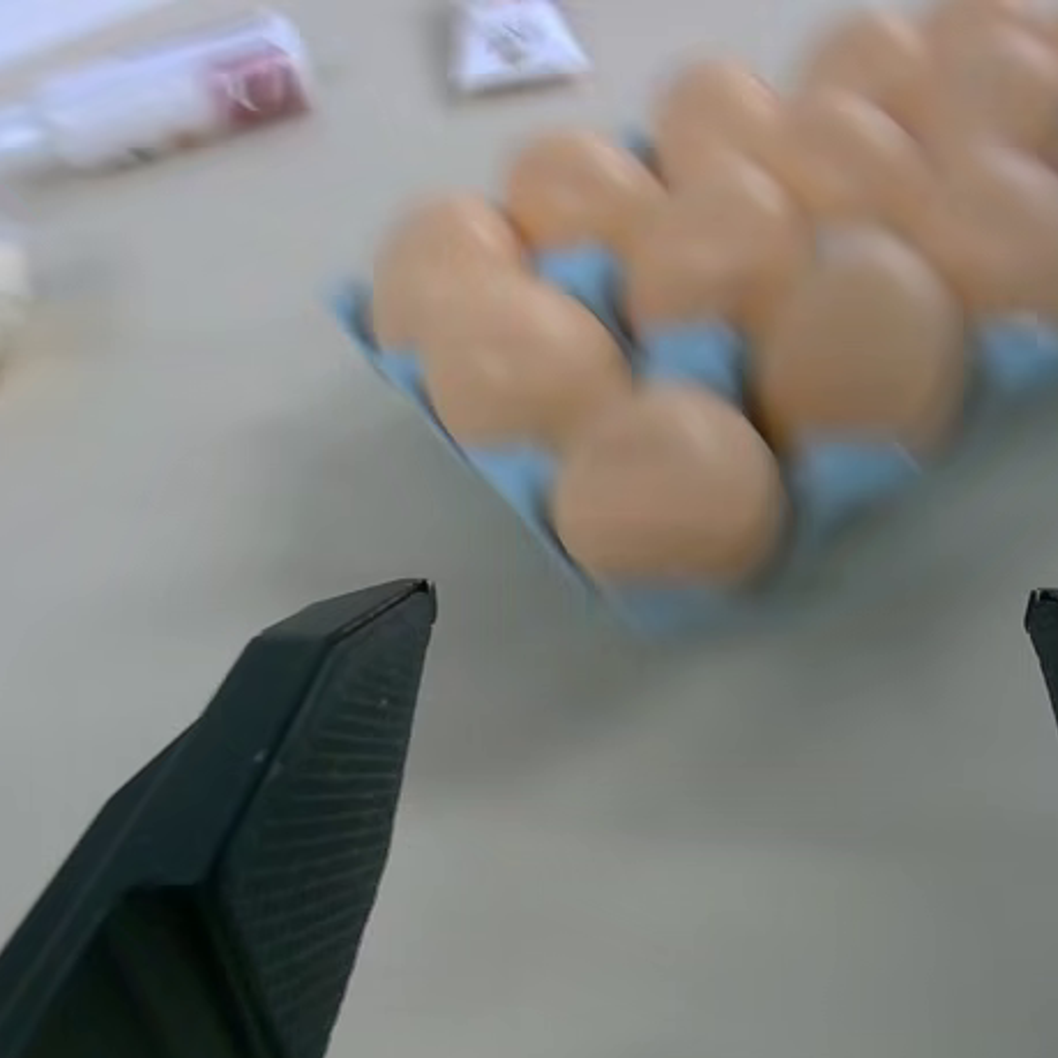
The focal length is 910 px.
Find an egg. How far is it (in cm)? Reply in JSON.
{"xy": [664, 496], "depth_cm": 15.4}
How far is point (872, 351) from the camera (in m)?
0.162
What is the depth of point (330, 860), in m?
0.071
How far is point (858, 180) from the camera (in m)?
0.193
